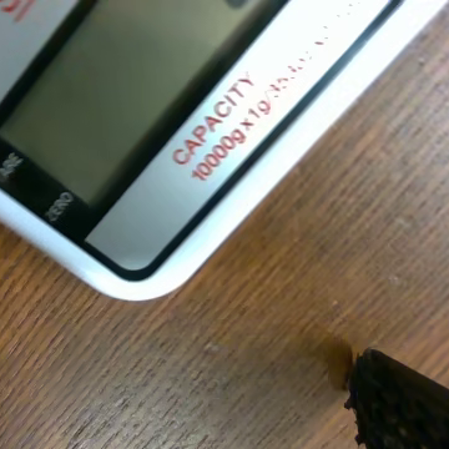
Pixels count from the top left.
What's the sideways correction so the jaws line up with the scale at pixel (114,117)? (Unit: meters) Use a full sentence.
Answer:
I need to move sideways to line up with the scale, and the move is 0.008 m left.
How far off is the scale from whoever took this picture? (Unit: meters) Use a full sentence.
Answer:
The scale sits 0.068 m from the camera.
